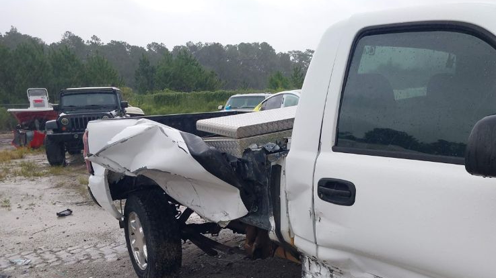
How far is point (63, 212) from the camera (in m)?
6.906
